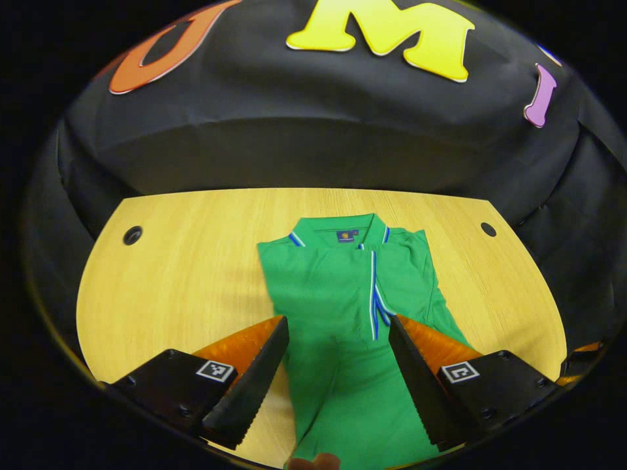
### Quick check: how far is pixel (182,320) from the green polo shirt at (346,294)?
23.2cm

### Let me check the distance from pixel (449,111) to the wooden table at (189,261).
56.7cm

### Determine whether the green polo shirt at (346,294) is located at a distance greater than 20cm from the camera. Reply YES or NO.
YES

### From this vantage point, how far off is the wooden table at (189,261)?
29.2cm

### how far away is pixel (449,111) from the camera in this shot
27.9cm

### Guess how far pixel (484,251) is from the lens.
32.4cm

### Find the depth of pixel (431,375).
6.1cm

